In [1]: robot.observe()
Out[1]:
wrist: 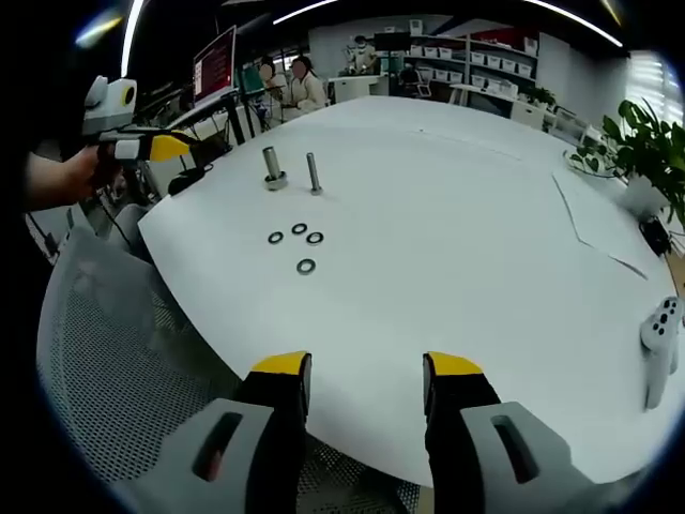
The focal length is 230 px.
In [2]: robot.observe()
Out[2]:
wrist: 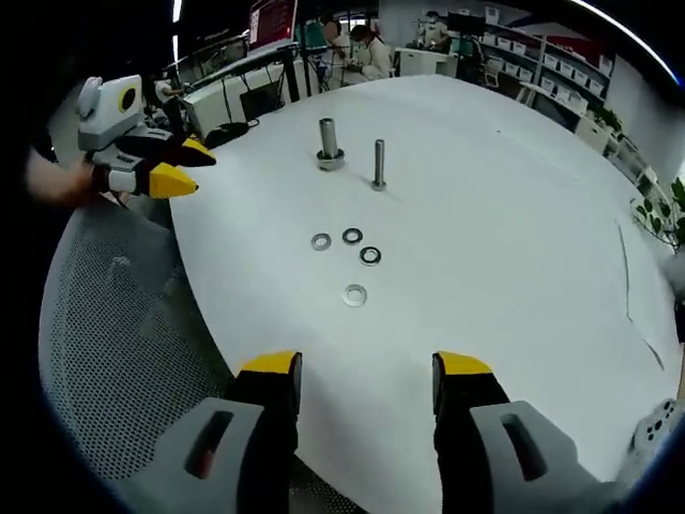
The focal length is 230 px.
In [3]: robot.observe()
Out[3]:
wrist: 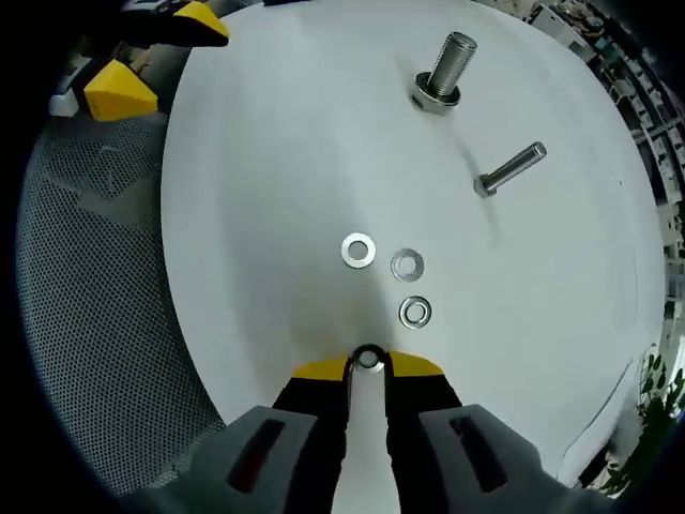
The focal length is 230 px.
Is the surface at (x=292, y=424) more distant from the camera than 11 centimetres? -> No
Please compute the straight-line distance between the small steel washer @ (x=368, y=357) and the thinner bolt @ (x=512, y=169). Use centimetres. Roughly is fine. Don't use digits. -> Fourteen centimetres
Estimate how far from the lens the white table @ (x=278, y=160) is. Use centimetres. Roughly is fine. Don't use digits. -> Thirteen centimetres
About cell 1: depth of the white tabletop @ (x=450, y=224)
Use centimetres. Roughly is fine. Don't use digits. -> Twenty-four centimetres
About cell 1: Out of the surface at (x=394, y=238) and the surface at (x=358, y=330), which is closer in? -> The surface at (x=358, y=330)
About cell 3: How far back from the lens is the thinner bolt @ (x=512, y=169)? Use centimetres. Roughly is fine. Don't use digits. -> Ten centimetres
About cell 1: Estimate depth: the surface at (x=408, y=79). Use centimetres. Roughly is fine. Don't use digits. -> Three hundred thirty-two centimetres
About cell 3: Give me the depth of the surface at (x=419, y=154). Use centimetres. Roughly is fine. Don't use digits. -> Fourteen centimetres
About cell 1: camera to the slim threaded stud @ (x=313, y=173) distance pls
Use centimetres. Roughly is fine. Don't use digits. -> Twenty-eight centimetres
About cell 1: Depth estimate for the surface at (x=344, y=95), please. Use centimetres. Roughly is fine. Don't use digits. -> Two hundred eighty-two centimetres
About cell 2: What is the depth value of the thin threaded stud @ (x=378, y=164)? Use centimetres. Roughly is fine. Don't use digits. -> Twenty-two centimetres
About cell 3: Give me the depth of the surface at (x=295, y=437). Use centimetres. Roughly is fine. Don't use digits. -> Five centimetres
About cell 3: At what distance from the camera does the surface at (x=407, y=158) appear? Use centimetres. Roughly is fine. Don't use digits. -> Thirteen centimetres
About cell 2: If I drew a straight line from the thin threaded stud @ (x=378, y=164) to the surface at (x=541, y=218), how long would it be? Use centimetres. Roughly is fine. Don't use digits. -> Twenty-two centimetres
